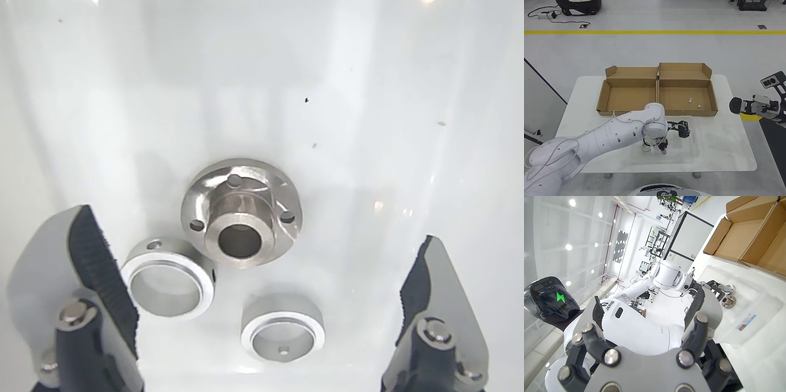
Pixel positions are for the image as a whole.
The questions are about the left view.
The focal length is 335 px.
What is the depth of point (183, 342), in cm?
21.5
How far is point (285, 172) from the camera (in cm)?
15.1
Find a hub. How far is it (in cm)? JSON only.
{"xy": [241, 215], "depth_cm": 13.3}
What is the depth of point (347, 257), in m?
0.177
